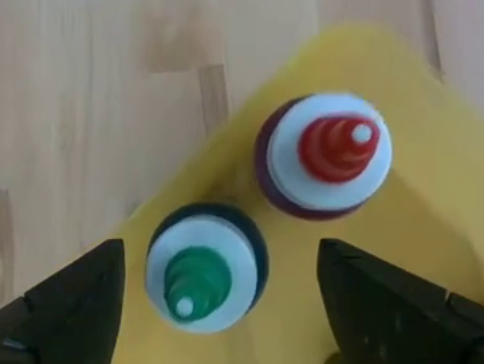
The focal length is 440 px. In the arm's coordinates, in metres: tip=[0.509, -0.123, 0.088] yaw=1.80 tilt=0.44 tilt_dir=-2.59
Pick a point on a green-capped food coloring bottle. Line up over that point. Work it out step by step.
Green-capped food coloring bottle: pixel (204, 277)
Spot straight below the gripper: (231, 262)
Offset right in the picture ≈ -0.006 m
Offset up in the picture ≈ -0.002 m
Picture right, in the arm's axes = (cos(yaw), sin(yaw)) = (cos(1.80), sin(1.80)) = (-0.227, 0.974)
Picture up, in the arm's axes = (-sin(yaw), cos(yaw)) = (-0.974, -0.227)
Move = offset right × picture right + offset up × picture up = -0.006 × (-0.227, 0.974) + (-0.002) × (-0.974, -0.227) = (0.003, -0.005) m
Goal = tip + move = (0.509, -0.123) + (0.003, -0.005) = (0.512, -0.128) m
Length of the move = √(0.003² + (-0.005)²) = 0.006 m
Lined up to begin with (within 0.02 m)? 0.006 < 0.02, so yes
